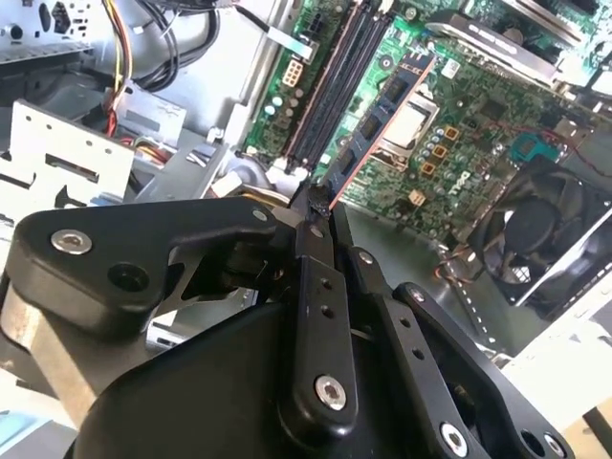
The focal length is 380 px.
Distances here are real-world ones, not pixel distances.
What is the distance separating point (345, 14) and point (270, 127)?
0.360 ft

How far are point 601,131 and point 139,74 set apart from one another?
382 millimetres

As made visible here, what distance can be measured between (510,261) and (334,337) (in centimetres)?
25.8

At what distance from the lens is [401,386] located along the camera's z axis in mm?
74

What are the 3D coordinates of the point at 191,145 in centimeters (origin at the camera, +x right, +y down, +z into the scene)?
(-9.8, -7.2, 32.7)

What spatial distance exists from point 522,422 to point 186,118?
0.35m

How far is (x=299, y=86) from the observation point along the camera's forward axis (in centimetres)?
31.7

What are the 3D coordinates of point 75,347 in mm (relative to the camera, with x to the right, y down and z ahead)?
(-39, 20, 63)

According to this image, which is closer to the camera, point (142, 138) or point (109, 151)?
point (109, 151)

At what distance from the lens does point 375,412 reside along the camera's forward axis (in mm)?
71

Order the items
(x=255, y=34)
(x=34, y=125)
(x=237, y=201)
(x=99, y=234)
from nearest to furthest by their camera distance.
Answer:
1. (x=99, y=234)
2. (x=237, y=201)
3. (x=34, y=125)
4. (x=255, y=34)

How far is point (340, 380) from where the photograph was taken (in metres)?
0.07

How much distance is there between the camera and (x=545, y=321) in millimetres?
258

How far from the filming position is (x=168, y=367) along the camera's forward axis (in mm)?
61

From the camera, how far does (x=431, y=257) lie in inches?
14.90

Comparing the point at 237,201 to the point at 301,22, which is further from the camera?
the point at 301,22

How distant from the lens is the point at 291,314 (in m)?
0.08

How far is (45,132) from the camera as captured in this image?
0.20 m

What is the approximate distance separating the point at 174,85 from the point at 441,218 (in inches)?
11.30

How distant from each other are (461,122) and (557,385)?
435 millimetres

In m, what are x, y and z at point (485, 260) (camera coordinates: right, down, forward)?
(0.149, 0.026, 0.311)

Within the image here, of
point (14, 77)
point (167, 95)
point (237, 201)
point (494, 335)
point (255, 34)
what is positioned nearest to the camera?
point (237, 201)
